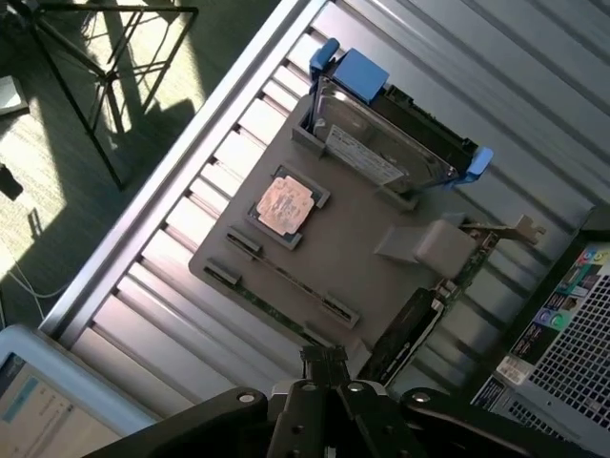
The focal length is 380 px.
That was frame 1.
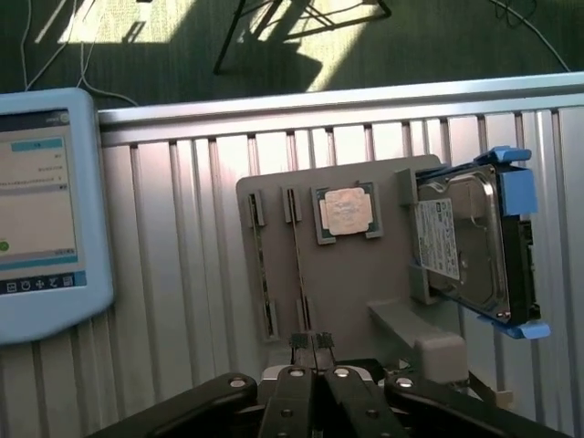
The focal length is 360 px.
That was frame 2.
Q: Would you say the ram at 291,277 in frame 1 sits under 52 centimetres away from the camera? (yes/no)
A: yes
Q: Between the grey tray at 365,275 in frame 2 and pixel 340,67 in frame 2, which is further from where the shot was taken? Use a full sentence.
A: Comparing the grey tray at 365,275 in frame 2 and pixel 340,67 in frame 2, the more distant object is pixel 340,67 in frame 2.
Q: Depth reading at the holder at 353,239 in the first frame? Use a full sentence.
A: The z-distance from the camera to the holder at 353,239 in the first frame is 36.0 centimetres.
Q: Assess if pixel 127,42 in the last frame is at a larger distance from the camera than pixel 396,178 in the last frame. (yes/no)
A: yes
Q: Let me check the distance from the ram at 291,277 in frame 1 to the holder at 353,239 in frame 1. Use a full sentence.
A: From the ram at 291,277 in frame 1 to the holder at 353,239 in frame 1 it is 6.9 centimetres.
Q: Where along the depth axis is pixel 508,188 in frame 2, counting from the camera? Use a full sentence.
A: Pixel 508,188 in frame 2 lies at roughly 21.1 centimetres from the camera.
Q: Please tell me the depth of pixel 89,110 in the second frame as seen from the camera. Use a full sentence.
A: The camera's distance to pixel 89,110 in the second frame comes out to 33.0 centimetres.
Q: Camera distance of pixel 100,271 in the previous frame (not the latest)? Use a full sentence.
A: The camera's distance to pixel 100,271 in the previous frame (not the latest) comes out to 36.5 centimetres.
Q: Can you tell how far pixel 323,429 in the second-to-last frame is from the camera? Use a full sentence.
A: The depth at pixel 323,429 in the second-to-last frame is 8.3 centimetres.
